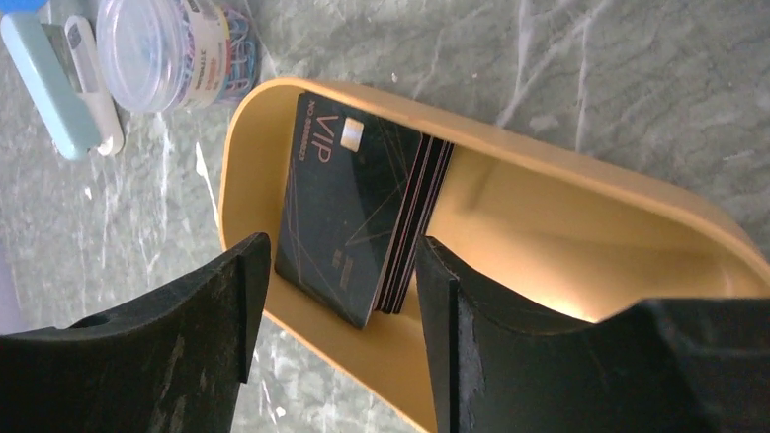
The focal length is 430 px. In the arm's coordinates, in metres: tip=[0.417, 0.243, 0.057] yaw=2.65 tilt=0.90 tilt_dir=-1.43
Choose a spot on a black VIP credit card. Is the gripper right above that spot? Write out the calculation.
Black VIP credit card: pixel (367, 163)
Going straight down, the gripper lands at: (373, 235)
Error right in the picture ~ -0.002 m
Error up in the picture ~ 0.027 m
Picture right, in the arm's axes = (cos(yaw), sin(yaw)) = (cos(2.65), sin(2.65)) = (-0.882, 0.472)
Picture up, in the arm's axes = (-sin(yaw), cos(yaw)) = (-0.472, -0.882)
Move = error right * picture right + error up * picture up = -0.002 * (-0.882, 0.472) + 0.027 * (-0.472, -0.882) = (-0.011, -0.025) m
Goal = tip + move = (0.417, 0.243) + (-0.011, -0.025) = (0.406, 0.218) m
Distance to move = sqrt((-0.011)**2 + (-0.025)**2) = 0.027 m
Lined up (within 0.02 m)? 0.027 >= 0.02, so no
